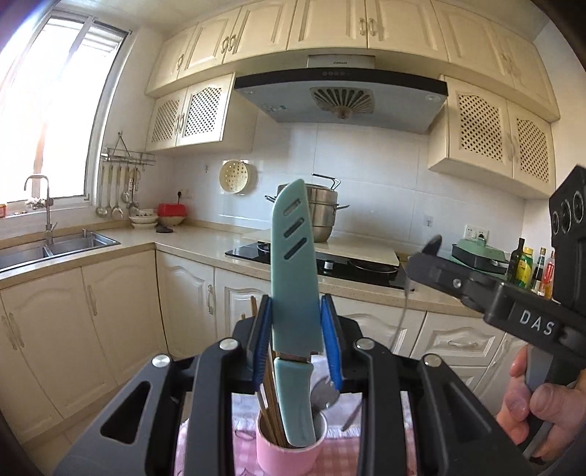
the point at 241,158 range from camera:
1387 millimeters
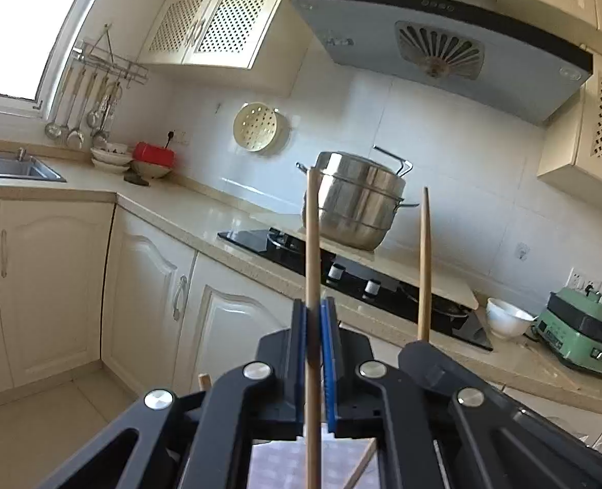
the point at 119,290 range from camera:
960 millimeters
